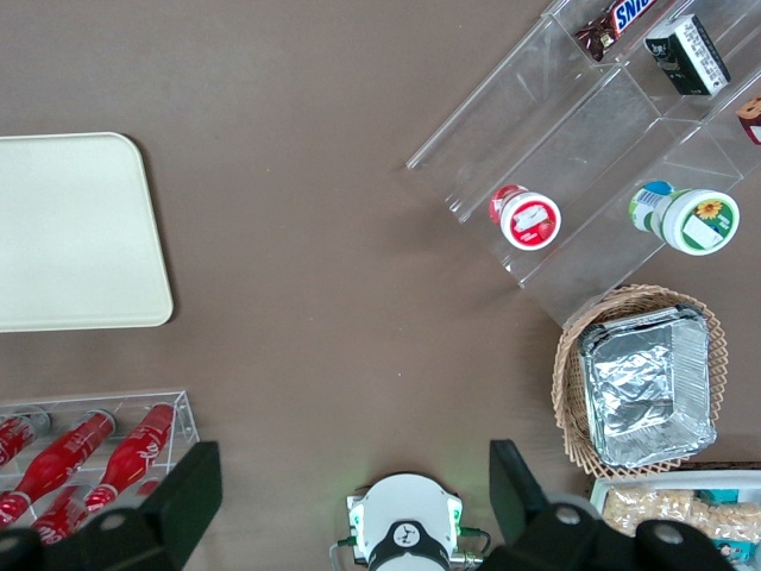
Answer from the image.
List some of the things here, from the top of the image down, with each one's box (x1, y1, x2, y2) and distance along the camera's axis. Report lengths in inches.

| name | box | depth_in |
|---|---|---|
| clear plastic organizer | [405, 0, 761, 326] | 22.5 |
| clear plastic bin | [407, 19, 604, 221] | 21.9 |
| red white round container | [490, 184, 561, 251] | 16.9 |
| wicker basket | [552, 286, 728, 478] | 25.9 |
| silver foil package | [579, 305, 716, 468] | 23.9 |

